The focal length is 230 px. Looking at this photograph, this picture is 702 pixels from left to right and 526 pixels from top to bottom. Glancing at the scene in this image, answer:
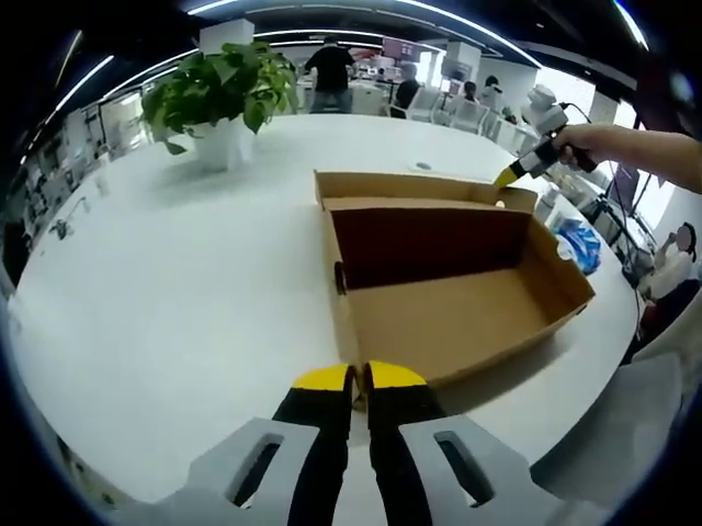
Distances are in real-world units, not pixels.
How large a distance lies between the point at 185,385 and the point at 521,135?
517.4 cm

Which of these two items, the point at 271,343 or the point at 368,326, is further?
the point at 368,326

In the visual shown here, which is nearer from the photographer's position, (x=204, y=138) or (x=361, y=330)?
(x=361, y=330)

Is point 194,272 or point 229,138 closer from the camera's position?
point 194,272

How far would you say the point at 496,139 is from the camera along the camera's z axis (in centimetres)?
299.4

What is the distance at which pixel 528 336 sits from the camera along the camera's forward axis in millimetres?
221

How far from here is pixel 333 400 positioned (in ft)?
0.249

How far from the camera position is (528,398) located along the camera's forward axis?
0.169 meters

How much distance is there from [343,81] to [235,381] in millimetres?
2871

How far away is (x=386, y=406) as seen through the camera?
0.234 feet

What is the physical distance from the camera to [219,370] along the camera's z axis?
16.9cm

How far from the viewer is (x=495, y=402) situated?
6.71 inches

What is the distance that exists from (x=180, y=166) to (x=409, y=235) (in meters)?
0.643

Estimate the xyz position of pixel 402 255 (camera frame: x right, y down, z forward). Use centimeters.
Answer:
(4.6, -0.5, 25.0)

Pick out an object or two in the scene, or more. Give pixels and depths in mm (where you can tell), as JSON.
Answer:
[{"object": "open cardboard box", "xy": [439, 286], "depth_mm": 261}, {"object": "potted plant", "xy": [224, 93], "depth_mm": 281}, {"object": "white desk", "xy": [165, 286], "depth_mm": 219}, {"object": "blue soft pack", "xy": [578, 244]}]

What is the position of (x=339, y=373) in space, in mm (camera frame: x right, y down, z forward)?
(-9, 51, 97)

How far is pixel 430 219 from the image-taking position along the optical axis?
0.735 feet

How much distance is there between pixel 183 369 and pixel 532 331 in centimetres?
40.0
